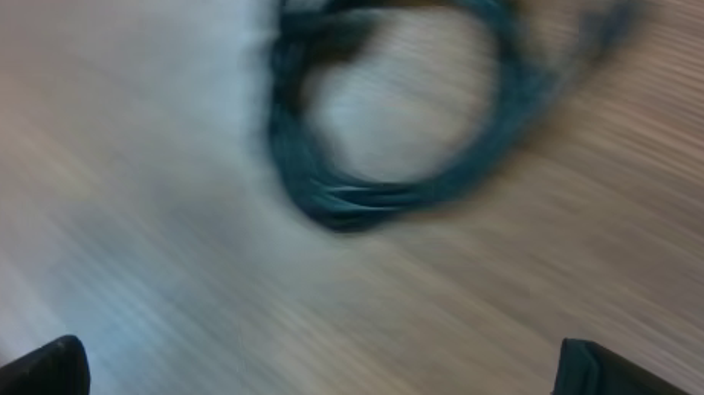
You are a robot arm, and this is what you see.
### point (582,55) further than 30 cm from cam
No.

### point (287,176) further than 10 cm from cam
Yes.

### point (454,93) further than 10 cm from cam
Yes.

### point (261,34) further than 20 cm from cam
Yes.

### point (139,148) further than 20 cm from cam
Yes.

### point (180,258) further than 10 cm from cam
Yes.

